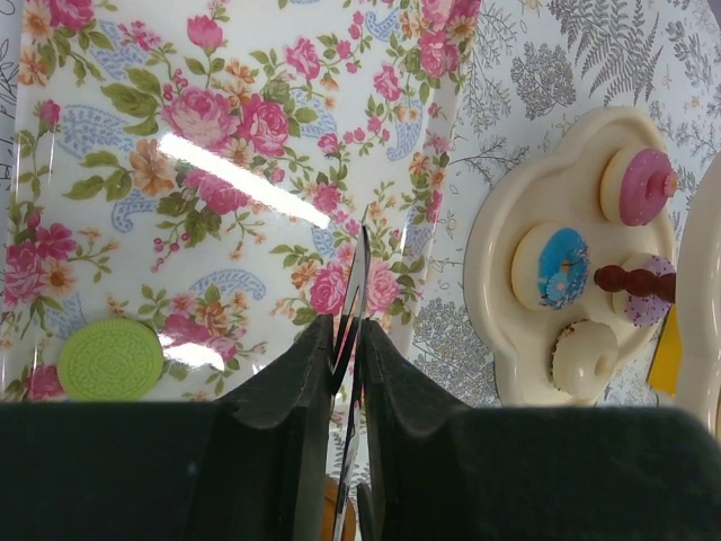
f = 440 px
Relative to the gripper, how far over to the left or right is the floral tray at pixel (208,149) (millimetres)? left by 68
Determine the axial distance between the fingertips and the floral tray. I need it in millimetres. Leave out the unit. 100
